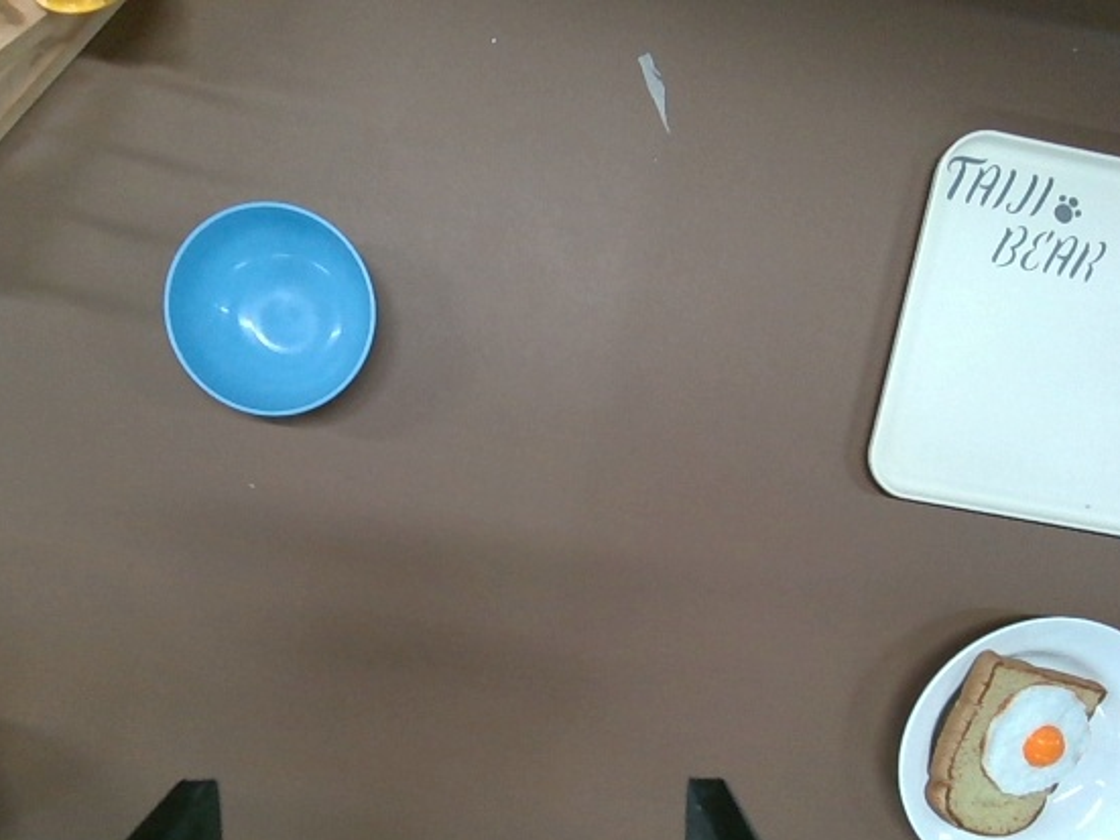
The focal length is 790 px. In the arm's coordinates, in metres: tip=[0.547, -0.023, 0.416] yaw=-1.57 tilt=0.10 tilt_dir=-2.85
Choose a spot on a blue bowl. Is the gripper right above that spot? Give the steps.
Blue bowl: pixel (271, 310)
Spot straight below the gripper: (476, 476)
Error right in the image ≈ -0.137 m
Error up in the image ≈ 0.121 m
Image right, in the arm's axes = (cos(yaw), sin(yaw)) = (cos(-1.57), sin(-1.57)) = (0.001, -1.000)
Image up, in the arm's axes = (-sin(yaw), cos(yaw)) = (1.000, 0.001)
Move = error right * image right + error up * image up = -0.137 * (0.001, -1.000) + 0.121 * (1.000, 0.001) = (0.121, 0.137) m
Goal = tip + move = (0.547, -0.023) + (0.121, 0.137) = (0.668, 0.114) m
Length of the move = sqrt(0.121^2 + 0.137^2) = 0.183 m
Lined up (within 0.02 m)? 0.183 >= 0.02, so no
